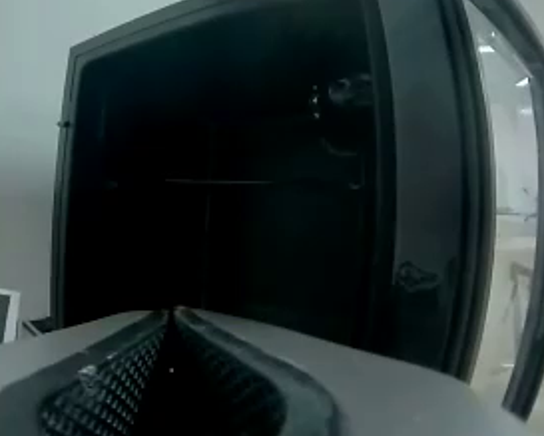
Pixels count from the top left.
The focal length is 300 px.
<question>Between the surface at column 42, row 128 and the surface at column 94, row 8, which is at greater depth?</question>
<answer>surface at column 94, row 8</answer>
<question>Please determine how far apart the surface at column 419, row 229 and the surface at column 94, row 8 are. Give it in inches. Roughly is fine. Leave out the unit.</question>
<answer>29</answer>
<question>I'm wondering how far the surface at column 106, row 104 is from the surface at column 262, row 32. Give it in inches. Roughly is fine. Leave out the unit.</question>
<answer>9</answer>
